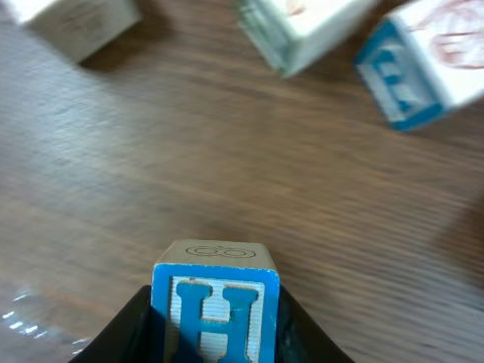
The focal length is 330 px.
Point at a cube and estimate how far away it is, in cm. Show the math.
Location: (217, 281)
Endpoints: (151, 301), (277, 301)
Size in pixels = 277 - 151 = 126 px
Real size ~ 3.0 cm
Distance from the camera = focal length * real size / size in pixels = 330 * 3.0 / 126 = 7.9 cm
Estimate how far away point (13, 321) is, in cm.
11.9
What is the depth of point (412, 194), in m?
0.109
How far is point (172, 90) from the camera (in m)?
0.118
